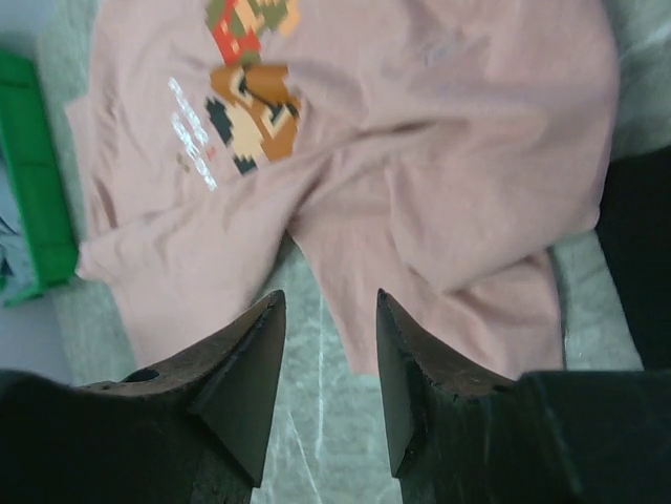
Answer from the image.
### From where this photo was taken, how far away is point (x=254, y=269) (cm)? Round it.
35 centimetres

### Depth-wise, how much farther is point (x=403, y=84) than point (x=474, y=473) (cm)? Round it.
20 centimetres

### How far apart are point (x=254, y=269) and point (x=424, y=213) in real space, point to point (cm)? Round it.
17 centimetres

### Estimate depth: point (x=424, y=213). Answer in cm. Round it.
23 centimetres

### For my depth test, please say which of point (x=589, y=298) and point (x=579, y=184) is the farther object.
point (x=589, y=298)

